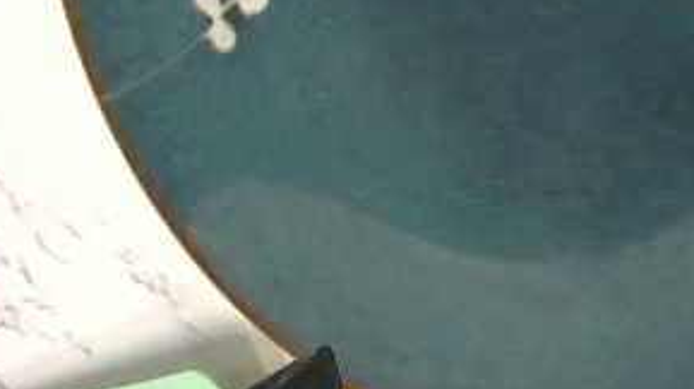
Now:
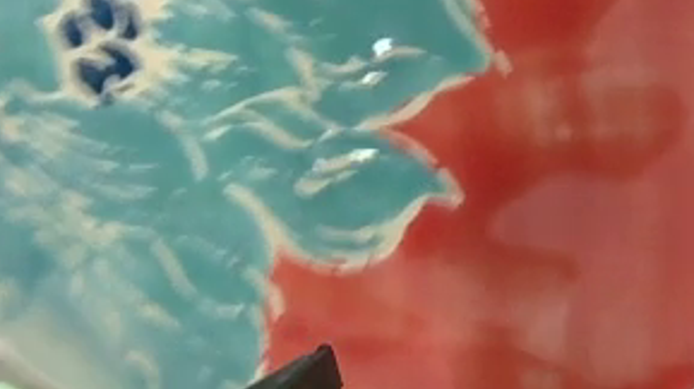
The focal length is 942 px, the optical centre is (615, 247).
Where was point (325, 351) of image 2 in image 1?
on the gripper
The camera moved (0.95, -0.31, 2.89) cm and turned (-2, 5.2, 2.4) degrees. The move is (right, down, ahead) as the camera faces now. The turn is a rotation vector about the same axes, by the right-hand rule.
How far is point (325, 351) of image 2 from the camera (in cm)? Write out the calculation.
Match in image 1: it moves with the camera, so can't triangulate
Estimated depth ≈ 14.8 cm
